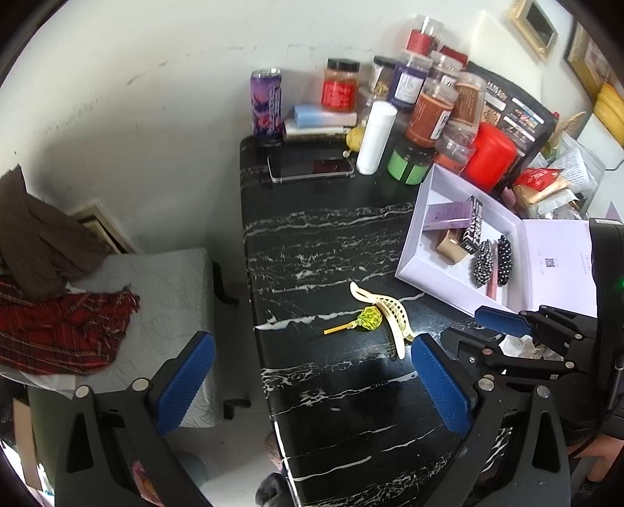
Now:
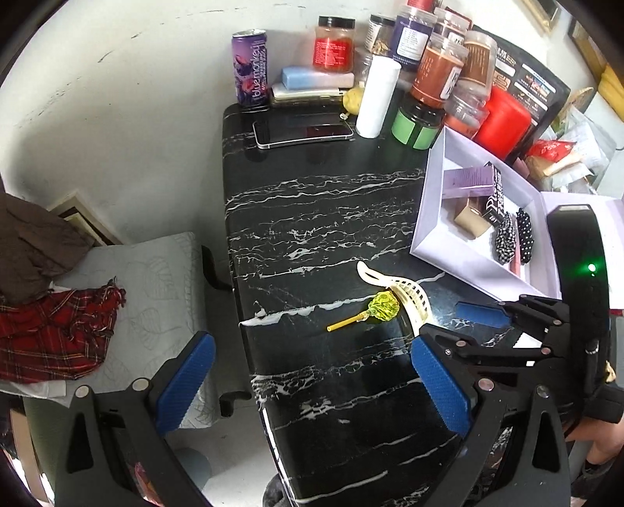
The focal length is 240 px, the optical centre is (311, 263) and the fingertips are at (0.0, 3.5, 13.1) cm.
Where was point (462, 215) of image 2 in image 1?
[443, 244]
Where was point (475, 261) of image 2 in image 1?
[450, 284]
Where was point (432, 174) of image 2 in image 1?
[419, 209]
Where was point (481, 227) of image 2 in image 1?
[460, 254]
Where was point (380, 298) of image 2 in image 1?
[366, 312]
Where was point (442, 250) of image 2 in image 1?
[422, 274]
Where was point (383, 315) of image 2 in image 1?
[368, 325]
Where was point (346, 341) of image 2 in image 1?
[339, 344]
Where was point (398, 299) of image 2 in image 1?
[381, 313]
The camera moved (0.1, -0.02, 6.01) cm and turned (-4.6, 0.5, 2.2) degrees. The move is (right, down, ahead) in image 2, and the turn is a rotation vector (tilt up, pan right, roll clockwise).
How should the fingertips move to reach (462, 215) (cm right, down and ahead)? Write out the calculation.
In image 1: (443, 244)
Lens distortion: too large to triangulate
Depth: about 25.2 cm
Right of the camera: about 18.9 cm
Down from the camera: about -6.1 cm
From the fingertips = (right, down, depth) - fingertips = (18.9, -6.1, 25.2) - (0.0, 3.5, 13.1) = (18.9, -9.6, 12.1) cm
Between the fingers? no
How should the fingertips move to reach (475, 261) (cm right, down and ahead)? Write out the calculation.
In image 1: (450, 284)
Lens distortion: too large to triangulate
Depth: about 20.4 cm
Right of the camera: about 16.8 cm
Down from the camera: about -0.3 cm
From the fingertips = (right, down, depth) - fingertips = (16.8, -0.3, 20.4) - (0.0, 3.5, 13.1) = (16.8, -3.8, 7.3) cm
Between the fingers? no
